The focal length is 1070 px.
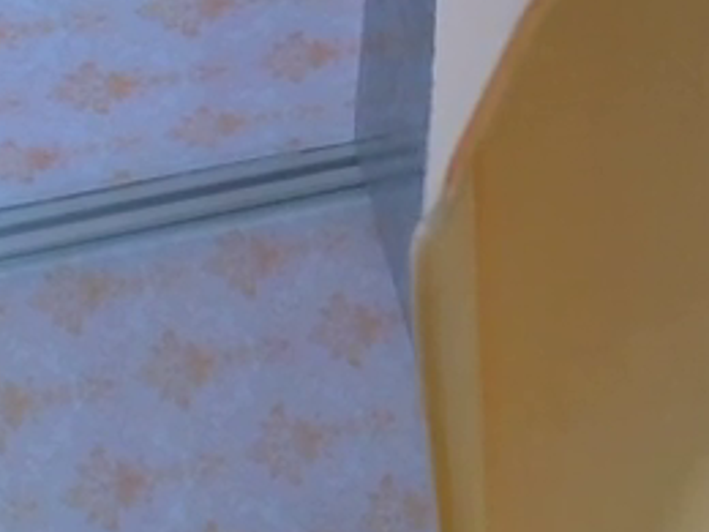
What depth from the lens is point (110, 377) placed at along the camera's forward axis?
2.509 ft

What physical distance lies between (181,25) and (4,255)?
0.245m

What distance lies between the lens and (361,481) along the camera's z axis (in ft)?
2.429

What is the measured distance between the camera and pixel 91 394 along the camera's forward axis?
76.0 cm

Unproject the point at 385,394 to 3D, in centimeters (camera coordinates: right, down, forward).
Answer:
(2.4, 9.2, 76.4)

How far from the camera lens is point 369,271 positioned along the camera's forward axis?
801 mm

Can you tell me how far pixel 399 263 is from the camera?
70.5cm

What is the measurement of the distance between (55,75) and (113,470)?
26.6 cm

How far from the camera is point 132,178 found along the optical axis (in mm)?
787

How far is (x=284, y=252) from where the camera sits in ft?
2.640

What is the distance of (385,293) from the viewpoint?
0.795 m

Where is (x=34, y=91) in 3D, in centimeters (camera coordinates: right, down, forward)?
(-18.7, -10.3, 65.8)

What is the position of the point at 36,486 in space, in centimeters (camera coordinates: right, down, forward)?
(-20.7, 14.7, 73.6)

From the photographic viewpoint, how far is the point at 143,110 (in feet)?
2.309

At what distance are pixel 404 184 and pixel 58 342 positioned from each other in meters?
0.300
